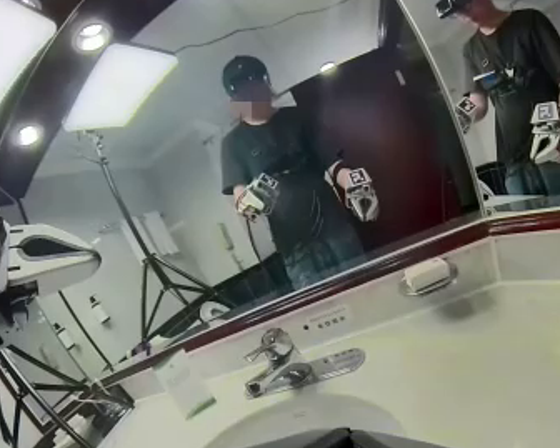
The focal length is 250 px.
<question>From where this photo was taken, how far away is the faucet at (x=290, y=365)?</question>
<answer>39.7cm</answer>
<question>From where this photo was taken, how far away is the spot at (x=180, y=370)?</question>
<answer>51.9cm</answer>
<question>From where this photo was taken, how far away is the spot at (x=147, y=142)?</question>
<answer>208.5cm</answer>
